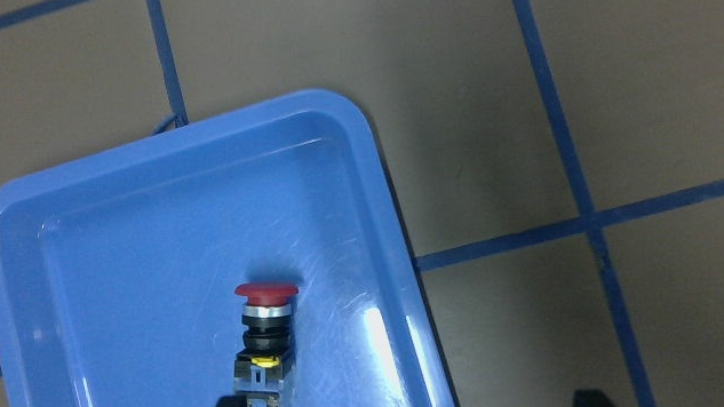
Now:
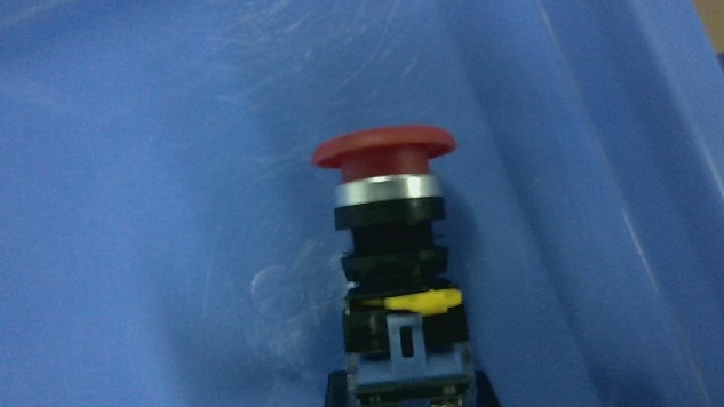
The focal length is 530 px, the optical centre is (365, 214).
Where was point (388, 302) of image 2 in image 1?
[251, 359]
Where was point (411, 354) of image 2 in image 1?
[259, 381]
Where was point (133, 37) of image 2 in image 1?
[164, 213]
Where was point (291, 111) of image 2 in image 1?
[233, 258]
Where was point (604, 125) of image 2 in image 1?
[374, 282]
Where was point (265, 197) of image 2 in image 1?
[218, 297]
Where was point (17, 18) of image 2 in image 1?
[112, 201]
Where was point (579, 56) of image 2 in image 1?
[366, 248]
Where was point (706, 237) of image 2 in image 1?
[403, 343]
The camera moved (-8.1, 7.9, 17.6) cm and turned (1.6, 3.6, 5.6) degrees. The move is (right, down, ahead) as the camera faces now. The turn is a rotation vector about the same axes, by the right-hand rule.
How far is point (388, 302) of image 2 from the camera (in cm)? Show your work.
Match in image 1: (251, 359)
Lens distortion: small
Corrected for the turn = (251, 359) rotated by (-1.6, -3.6, -5.6) degrees = (230, 390)
Disparity in x = 230 - 388 = -158 px
Pixels from centre = 230 - 365 = -135 px
Depth = (focal length * move right - pixels from centre * move ahead) / disparity = (530 * (-8.1) - (-135) * 17.6) / (-158) = (-4293 - (-2376)) / (-158) = -1917 / (-158) = 12.1 cm
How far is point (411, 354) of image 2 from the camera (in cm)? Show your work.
Match in image 1: (259, 381)
Lens distortion: small
Corrected for the turn = (259, 381) rotated by (-1.6, -3.6, -5.6) degrees = (241, 411)
Disparity in x = 241 - 411 = -170 px
Pixels from centre = 241 - 365 = -124 px
Depth = (focal length * move right - pixels from centre * move ahead) / disparity = (530 * (-8.1) - (-124) * 17.6) / (-170) = (-4293 - (-2182.4)) / (-170) = -2110.6 / (-170) = 12.4 cm
